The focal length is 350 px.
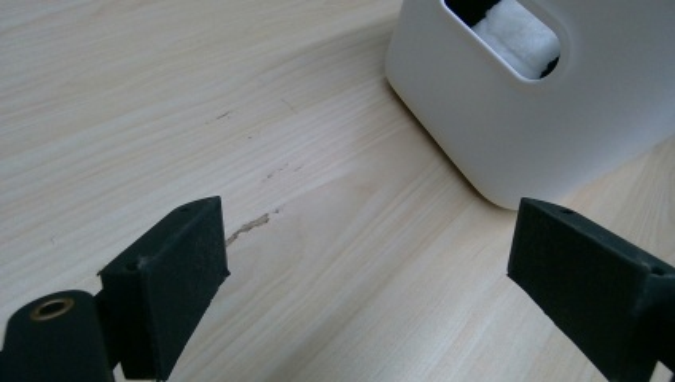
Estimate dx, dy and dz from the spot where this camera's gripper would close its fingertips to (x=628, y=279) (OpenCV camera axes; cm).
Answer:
(4.4, 0.9, -5.0)

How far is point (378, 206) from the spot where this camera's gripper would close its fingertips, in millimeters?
110

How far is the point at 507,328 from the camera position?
19.3 cm

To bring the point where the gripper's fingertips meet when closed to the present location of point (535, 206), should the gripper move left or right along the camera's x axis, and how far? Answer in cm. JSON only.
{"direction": "right", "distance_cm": 4.1}

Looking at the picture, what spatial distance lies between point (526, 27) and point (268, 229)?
18.3 cm

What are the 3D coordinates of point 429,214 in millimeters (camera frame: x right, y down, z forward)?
(60, 15, 226)

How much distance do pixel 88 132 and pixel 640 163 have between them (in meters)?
0.427

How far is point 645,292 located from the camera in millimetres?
61

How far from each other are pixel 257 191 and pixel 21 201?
0.121m

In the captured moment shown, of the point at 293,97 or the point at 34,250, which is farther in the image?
the point at 293,97

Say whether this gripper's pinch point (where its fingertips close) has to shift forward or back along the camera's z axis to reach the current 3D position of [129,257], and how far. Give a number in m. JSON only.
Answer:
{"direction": "back", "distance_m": 0.047}

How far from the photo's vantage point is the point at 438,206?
0.759 ft

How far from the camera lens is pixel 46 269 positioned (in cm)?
16.5

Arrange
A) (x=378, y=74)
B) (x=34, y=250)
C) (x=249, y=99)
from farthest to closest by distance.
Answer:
1. (x=378, y=74)
2. (x=249, y=99)
3. (x=34, y=250)

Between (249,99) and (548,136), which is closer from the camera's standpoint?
(548,136)

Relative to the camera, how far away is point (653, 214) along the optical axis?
10.52 inches

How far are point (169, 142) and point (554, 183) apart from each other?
23.4cm

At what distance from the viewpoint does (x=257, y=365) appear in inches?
6.30

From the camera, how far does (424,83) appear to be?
0.242m

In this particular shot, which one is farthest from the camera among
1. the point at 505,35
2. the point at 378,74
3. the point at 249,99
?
the point at 378,74

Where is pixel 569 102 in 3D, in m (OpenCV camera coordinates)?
(0.115, -0.044, 0.170)

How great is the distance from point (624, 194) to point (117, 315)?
0.343 metres

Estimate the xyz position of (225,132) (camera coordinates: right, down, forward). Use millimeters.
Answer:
(-75, -39, 231)

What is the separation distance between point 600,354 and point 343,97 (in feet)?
0.767

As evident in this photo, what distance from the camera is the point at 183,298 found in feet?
0.246

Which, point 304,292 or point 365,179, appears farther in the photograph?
point 365,179

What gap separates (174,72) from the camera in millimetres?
252
